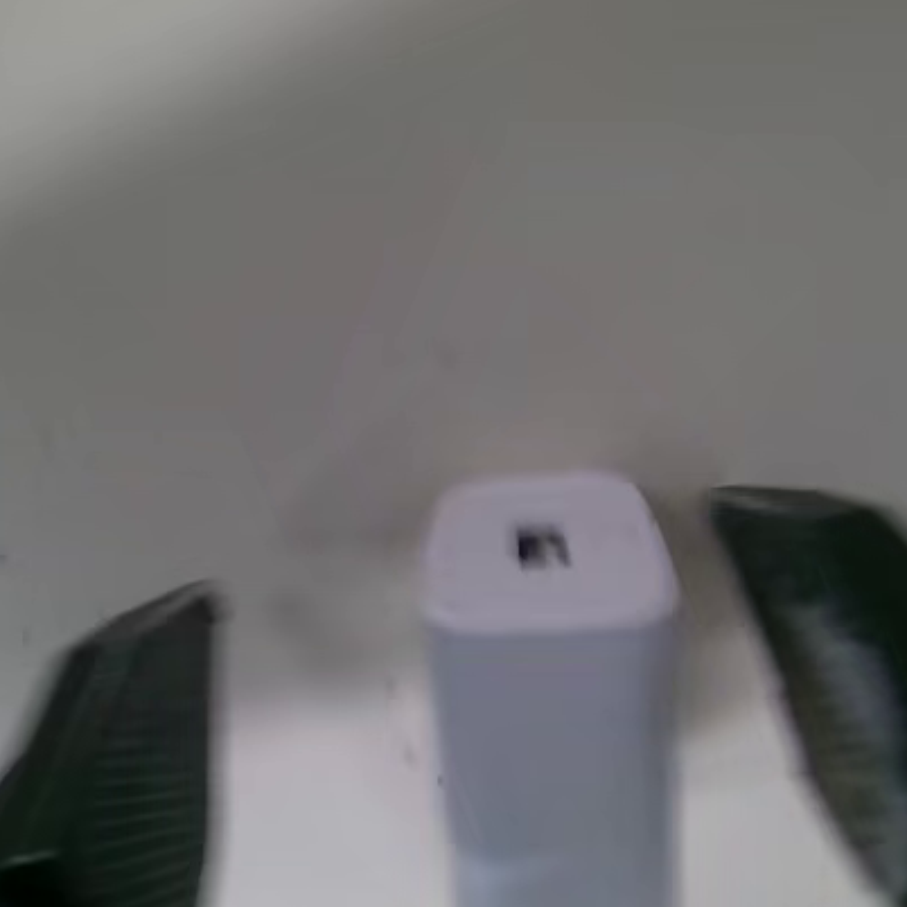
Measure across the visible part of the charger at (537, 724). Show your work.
Physical size: about 2.4 cm
Edge pixels: (436, 732), (674, 715)
Size in the image = sqrt((674 - 436)^2 + (732 - 715)^2) = 239 px
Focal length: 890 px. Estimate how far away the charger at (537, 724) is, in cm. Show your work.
Depth = focal length * physical size / size in the image = 890 * 2.4 / 239 = 8.9 cm
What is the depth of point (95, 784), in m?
0.07
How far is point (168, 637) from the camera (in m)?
0.09
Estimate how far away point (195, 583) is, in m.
0.12
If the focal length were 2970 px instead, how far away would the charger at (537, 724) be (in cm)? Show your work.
Depth = focal length * physical size / size in the image = 2970 * 2.4 / 239 = 29.8 cm
